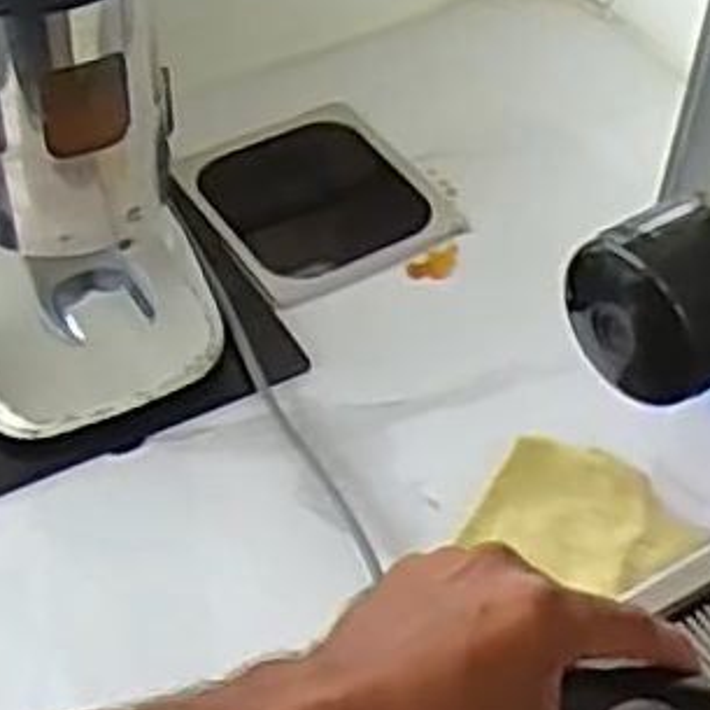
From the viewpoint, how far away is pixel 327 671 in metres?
0.482

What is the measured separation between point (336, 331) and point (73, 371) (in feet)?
0.590

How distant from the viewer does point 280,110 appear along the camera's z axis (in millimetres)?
1037

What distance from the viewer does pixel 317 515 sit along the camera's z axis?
0.818 m

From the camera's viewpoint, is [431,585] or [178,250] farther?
[178,250]

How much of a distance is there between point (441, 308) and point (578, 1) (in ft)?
1.147

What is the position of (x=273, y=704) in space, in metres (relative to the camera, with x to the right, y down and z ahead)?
(-0.028, 0.116, 0.473)

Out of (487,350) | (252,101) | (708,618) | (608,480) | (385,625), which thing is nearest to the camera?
(385,625)

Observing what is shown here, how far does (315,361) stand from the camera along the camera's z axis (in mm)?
884

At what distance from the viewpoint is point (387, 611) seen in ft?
1.644

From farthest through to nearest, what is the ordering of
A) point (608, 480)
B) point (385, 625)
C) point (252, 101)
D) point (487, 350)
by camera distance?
point (252, 101), point (487, 350), point (608, 480), point (385, 625)

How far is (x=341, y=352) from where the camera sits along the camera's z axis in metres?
0.893

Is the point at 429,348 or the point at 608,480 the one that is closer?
the point at 608,480

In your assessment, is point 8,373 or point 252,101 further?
point 252,101

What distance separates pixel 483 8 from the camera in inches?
44.15

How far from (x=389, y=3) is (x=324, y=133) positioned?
133 millimetres

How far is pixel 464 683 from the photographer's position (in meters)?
0.475

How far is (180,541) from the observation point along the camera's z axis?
0.812 metres

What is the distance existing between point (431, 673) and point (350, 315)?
46.2cm

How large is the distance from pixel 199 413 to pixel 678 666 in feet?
1.309

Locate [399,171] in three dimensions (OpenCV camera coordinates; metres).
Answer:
(0.031, -0.132, 1.003)

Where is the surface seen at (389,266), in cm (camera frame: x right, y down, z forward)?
(2.3, -6.0, 94.5)

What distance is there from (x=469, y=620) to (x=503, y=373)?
1.361ft
